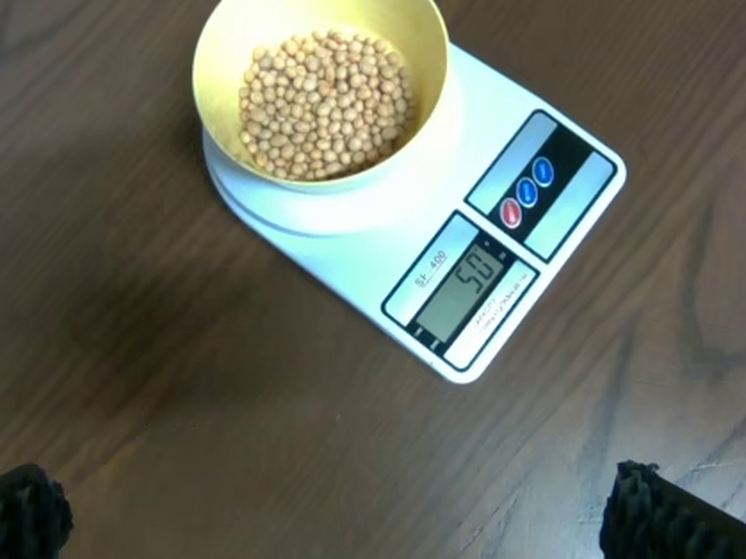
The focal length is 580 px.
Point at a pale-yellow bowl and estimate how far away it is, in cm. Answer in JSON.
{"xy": [269, 9], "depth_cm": 29.1}
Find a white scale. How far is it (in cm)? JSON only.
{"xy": [444, 244], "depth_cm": 30.3}
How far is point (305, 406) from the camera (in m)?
0.31
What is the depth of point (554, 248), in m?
0.30
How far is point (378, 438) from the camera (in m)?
0.30
